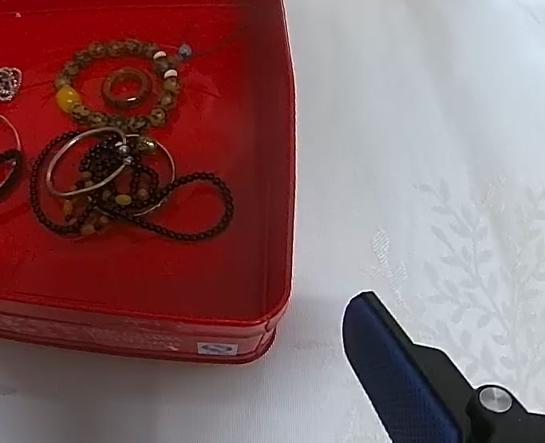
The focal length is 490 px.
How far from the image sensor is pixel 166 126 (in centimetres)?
25.6

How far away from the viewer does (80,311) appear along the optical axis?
0.14m

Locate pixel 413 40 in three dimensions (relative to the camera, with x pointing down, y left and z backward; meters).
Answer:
(-0.118, -0.102, -0.311)

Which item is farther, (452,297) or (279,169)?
(452,297)

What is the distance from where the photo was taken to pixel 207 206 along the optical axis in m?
0.24

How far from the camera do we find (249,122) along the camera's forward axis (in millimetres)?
261

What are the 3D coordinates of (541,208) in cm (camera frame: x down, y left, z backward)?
(-0.2, -16.0, -25.8)

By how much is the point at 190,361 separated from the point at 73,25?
0.754 feet

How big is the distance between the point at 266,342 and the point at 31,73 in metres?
0.22

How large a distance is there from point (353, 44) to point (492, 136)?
0.353ft

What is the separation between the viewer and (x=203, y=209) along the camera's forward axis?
0.24 m

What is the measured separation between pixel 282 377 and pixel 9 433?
122mm

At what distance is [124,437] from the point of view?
0.19m

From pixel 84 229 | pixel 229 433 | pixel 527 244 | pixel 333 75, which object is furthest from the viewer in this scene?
pixel 333 75

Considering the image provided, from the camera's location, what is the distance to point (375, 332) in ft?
0.34

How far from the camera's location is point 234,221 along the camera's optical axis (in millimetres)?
236

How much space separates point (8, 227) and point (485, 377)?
9.74 inches

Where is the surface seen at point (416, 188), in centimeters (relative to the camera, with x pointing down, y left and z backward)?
(-1.5, -7.8, -25.5)

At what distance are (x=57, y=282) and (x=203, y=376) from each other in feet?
0.27

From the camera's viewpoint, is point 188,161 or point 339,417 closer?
point 339,417

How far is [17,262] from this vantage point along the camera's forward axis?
8.42 inches

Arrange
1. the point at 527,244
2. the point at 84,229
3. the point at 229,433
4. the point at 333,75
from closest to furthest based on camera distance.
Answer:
the point at 229,433
the point at 84,229
the point at 527,244
the point at 333,75

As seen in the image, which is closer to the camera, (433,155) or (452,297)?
(452,297)
